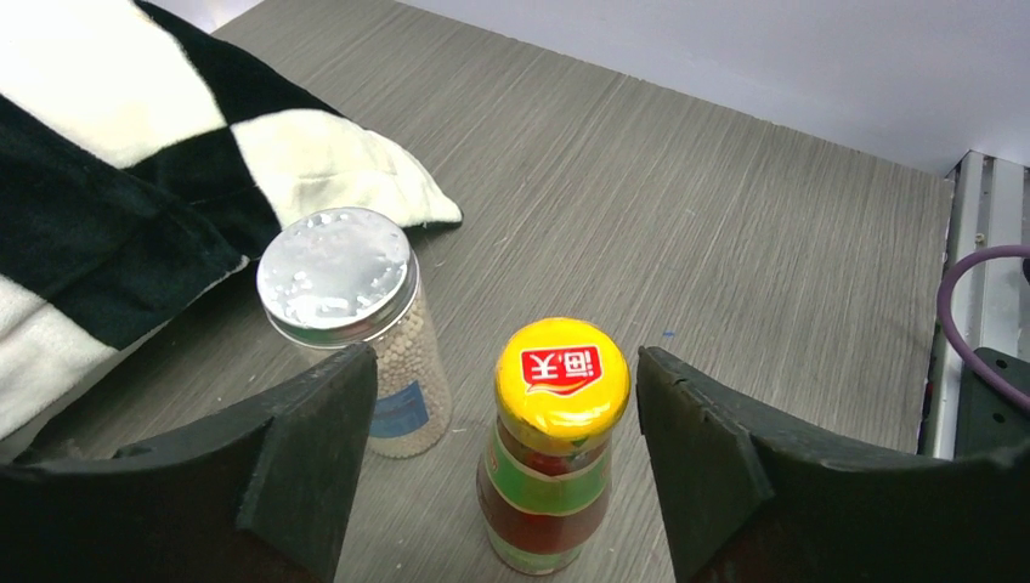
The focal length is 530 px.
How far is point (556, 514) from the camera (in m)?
0.162
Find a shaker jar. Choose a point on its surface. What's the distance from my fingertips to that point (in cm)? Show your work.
Where the fingertips would meet: at (505, 357), depth ~ 14.9 cm
Shaker jar: at (341, 294), depth ~ 18.5 cm
Ahead = object depth - fingertip depth = 18.5 - 14.9 = 3.6 cm
Right of the fingertips ~ -5.9 cm
Down from the fingertips ~ -1.8 cm
Total distance = sqrt(ahead**2 + right**2 + down**2) = sqrt(3.6**2 + (-5.9)**2 + (-1.8)**2) = 7.1 cm
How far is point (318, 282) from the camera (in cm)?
18.8
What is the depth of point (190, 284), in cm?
26.7
